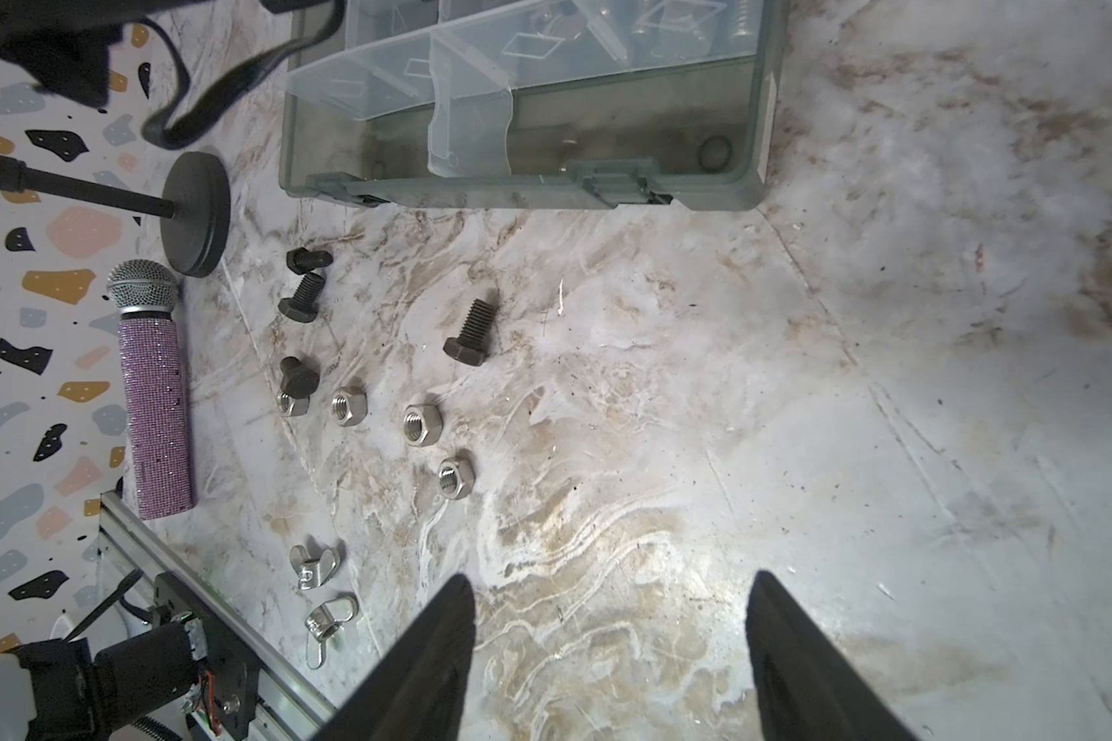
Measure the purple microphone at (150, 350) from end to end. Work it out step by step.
Real size: about 23.5 cm
Edges: (138, 259), (173, 513)
Apparent size = sqrt((173 - 138)^2 + (513 - 259)^2) = 256 px
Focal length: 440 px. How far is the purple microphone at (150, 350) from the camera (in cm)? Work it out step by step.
Depth = focal length * real size / apparent size = 440 * 23.5 / 256 = 40.4 cm
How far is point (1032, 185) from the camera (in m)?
0.15
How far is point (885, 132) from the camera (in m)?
0.17
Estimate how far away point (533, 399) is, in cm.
24.6
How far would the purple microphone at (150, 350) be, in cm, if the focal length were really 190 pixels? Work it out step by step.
Depth = focal length * real size / apparent size = 190 * 23.5 / 256 = 17.4 cm
